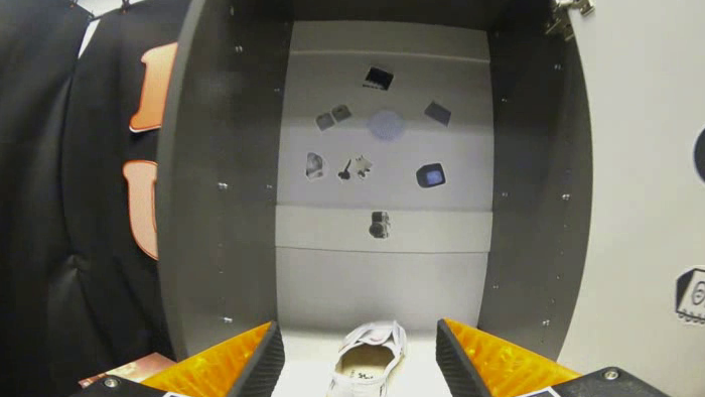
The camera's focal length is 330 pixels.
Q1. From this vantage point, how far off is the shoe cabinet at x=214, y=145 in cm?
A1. 32.6 centimeters.

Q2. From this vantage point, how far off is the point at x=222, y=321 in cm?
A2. 33.0 centimeters.

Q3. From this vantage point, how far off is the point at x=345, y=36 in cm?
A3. 53.8 centimeters.

